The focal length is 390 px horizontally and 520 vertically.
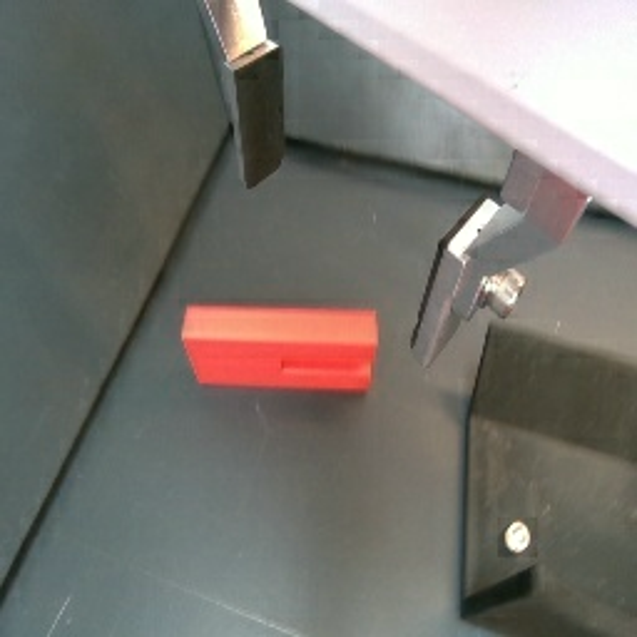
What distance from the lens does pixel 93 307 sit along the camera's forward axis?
0.738 feet

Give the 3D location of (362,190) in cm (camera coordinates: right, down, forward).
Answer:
(4.0, -7.6, 30.3)

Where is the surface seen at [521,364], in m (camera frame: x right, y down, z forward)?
(0.112, 0.017, 0.205)

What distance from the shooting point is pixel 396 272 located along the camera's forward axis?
269 millimetres

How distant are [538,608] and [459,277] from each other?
90 mm

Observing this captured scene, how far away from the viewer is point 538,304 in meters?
0.257

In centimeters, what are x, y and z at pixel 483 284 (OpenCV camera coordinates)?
(4.9, -0.8, 11.0)

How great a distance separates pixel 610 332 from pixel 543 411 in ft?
0.275

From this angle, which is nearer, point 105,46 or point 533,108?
point 533,108

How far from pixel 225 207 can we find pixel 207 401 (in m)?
0.120

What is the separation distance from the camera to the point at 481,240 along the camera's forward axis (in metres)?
0.106

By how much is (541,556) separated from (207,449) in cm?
17.3

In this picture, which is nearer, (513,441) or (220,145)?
(513,441)

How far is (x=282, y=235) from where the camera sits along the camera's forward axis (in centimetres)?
28.2

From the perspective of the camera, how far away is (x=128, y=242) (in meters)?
0.246

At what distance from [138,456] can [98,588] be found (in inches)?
1.96

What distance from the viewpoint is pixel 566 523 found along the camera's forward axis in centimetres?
19.1

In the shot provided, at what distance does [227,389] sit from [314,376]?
0.053m

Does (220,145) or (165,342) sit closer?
(165,342)

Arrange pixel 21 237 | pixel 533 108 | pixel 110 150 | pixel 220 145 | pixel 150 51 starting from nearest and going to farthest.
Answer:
pixel 533 108
pixel 21 237
pixel 110 150
pixel 150 51
pixel 220 145

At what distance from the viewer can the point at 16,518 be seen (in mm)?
186

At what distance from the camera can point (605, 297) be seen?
0.850ft

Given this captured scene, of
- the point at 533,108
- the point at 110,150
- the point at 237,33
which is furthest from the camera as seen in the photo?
the point at 110,150
